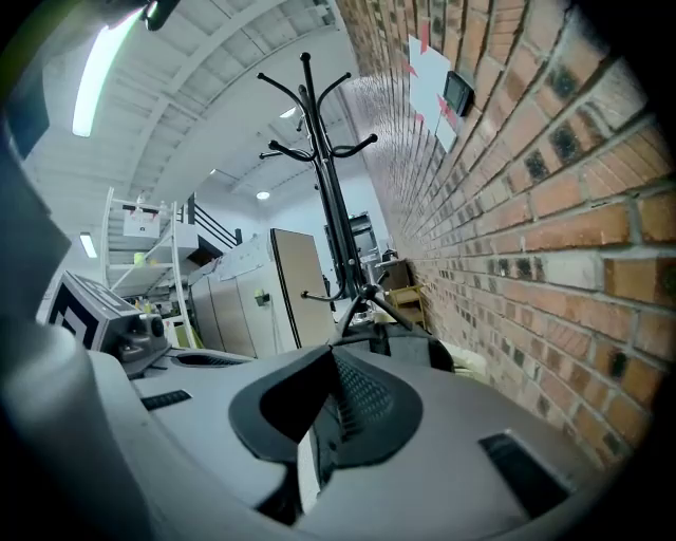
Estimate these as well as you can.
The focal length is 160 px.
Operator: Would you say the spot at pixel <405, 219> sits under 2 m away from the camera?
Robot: yes
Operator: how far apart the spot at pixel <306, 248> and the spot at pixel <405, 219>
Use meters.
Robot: 1.448 m
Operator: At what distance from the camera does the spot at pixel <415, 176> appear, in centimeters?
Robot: 79.8 cm
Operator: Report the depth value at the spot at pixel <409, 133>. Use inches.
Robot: 23.9 in
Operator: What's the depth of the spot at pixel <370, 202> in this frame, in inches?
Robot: 193.1 in
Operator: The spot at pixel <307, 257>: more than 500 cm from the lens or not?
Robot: no
